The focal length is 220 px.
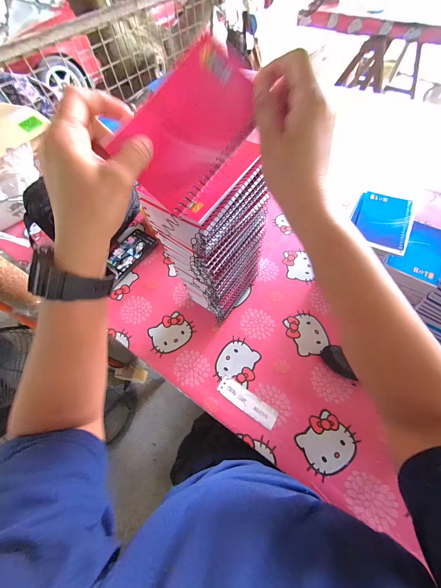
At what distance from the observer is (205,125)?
200mm

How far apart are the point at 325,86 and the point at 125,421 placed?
2466mm

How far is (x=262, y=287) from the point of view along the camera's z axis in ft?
1.596

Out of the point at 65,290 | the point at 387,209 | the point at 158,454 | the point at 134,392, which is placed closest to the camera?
the point at 65,290

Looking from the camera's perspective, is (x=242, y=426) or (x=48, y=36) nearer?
(x=242, y=426)

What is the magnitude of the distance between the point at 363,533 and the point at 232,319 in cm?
31.7

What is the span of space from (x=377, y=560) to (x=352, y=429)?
0.649 feet

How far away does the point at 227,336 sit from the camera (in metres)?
0.438

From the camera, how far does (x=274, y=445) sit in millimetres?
353

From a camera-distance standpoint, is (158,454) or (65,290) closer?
(65,290)

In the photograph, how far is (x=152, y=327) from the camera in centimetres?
45.2

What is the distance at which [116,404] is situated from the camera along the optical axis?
1093 mm

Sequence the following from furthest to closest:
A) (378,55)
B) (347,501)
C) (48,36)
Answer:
1. (378,55)
2. (48,36)
3. (347,501)

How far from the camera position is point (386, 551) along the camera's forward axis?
0.186 metres

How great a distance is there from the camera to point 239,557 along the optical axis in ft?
0.552

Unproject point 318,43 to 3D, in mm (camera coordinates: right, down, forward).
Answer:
(640, -1639, 1476)

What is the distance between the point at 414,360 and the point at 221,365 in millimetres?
285

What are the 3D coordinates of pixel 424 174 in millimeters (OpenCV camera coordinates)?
(619, -364, 690)

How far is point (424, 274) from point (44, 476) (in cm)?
55.0

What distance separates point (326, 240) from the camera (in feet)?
0.616

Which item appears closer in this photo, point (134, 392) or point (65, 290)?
point (65, 290)

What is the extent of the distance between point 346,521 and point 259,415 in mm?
170

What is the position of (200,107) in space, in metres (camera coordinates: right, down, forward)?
(-0.018, -0.165, 0.198)
